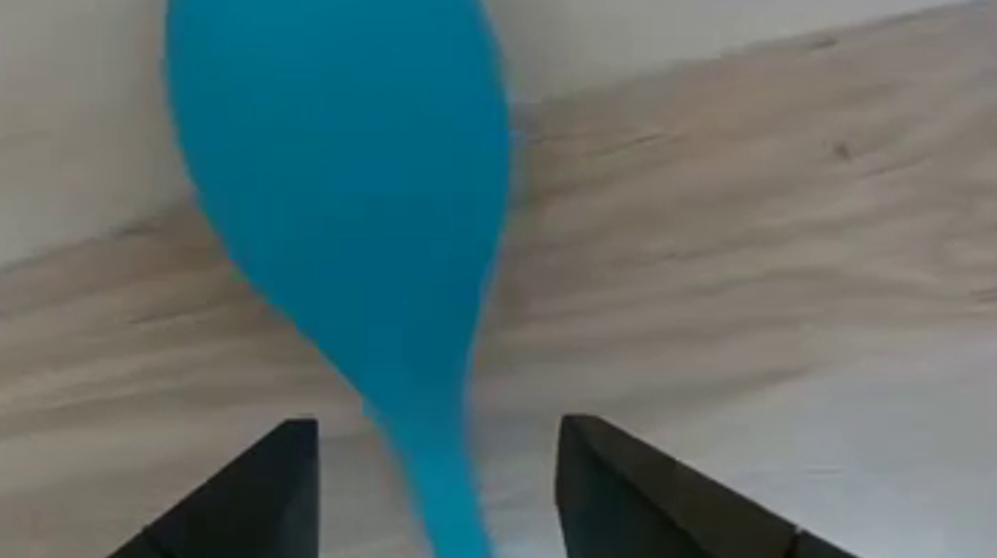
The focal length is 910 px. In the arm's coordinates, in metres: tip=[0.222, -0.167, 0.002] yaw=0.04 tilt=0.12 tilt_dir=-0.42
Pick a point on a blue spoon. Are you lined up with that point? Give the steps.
Blue spoon: at (328, 37)
Where the gripper would land: (431, 400)
Error right in the image: about -0.013 m
Error up in the image: about 0.049 m
Image right, in the arm's axes = (cos(yaw), sin(yaw)) = (cos(0.04), sin(0.04)) = (0.999, 0.040)
Image up, in the arm's axes = (-sin(yaw), cos(yaw)) = (-0.040, 0.999)
Move = error right * image right + error up * image up = -0.013 * (0.999, 0.040) + 0.049 * (-0.040, 0.999) = (-0.015, 0.048) m
New position = tip + move = (0.222, -0.167) + (-0.015, 0.048) = (0.207, -0.119) m
Distance to move = sqrt((-0.015)^2 + 0.048^2) = 0.050 m
Lined up (within 0.02 m)? 0.050 >= 0.02, so no
